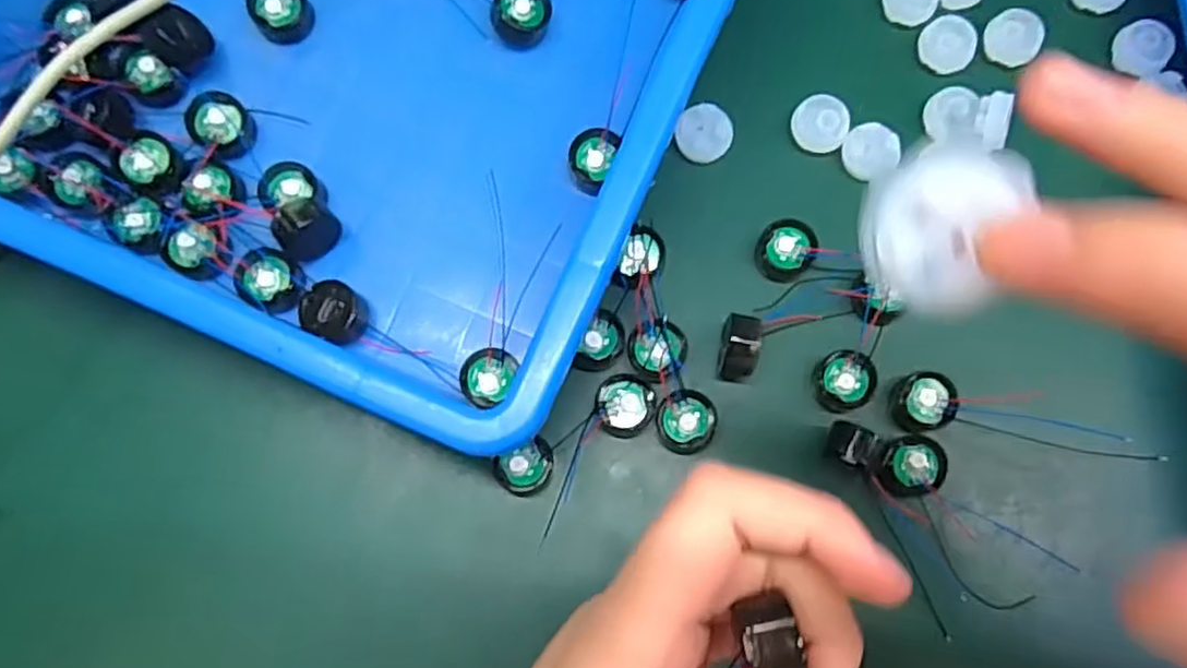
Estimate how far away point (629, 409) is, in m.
0.264
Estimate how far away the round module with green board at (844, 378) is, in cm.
27.2
